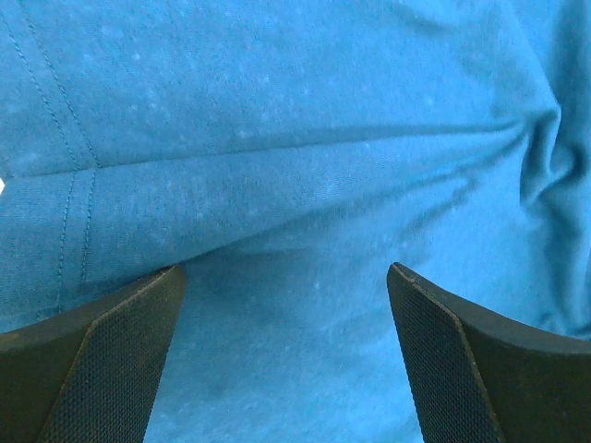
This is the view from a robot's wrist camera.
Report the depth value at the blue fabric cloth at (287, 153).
16.9 centimetres

